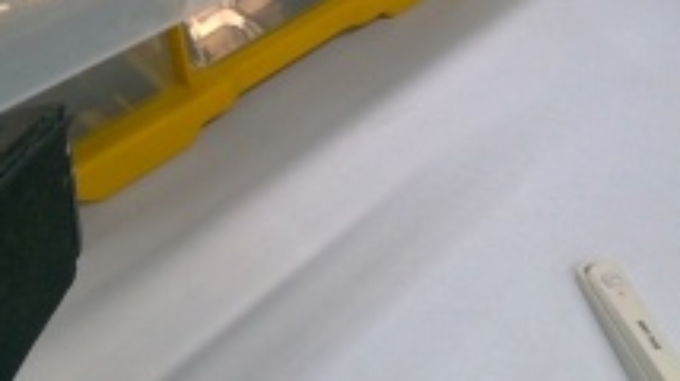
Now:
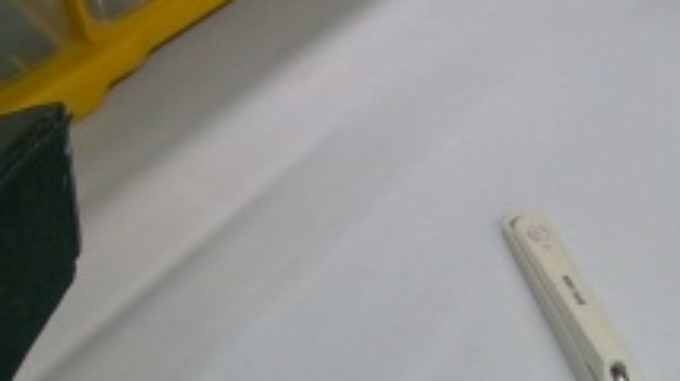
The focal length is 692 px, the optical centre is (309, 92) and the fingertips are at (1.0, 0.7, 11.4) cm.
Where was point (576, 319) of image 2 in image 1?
[653, 363]
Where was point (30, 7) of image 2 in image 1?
[134, 52]
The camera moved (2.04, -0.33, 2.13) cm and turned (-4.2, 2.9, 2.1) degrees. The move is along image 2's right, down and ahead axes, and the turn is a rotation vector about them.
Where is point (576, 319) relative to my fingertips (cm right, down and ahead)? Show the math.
Same point in image 1: (653, 363)
Lens distortion: small
With the camera's turn undone = (653, 363) rotated by (4.2, -2.9, -2.1) degrees = (611, 289)
Shift in x = 611 − 576 = 35 px
Pixels from centre = 611 − 309 = 302 px
Depth = (focal length × move right − pixels from centre × move ahead) ÷ shift = (692 × 2.04 − 302 × 2.13) ÷ 35 = (1411.68 − 643.26) ÷ 35 = 768.42 ÷ 35 = 22.0 cm
Right of the camera = (x − centre x) × depth ÷ focal length = (576 − 309) × 22.0 ÷ 692 = 8.5 cm
Down from the camera = (y − centre y) × depth ÷ focal length = (319 − 92) × 22.0 ÷ 692 = 7.2 cm
Offset = (right, down, depth) − fingertips = (8.5, 7.2, 22.0) − (1.0, 0.7, 11.4) = (7.5, 6.5, 10.6) cm
Between the fingers? no
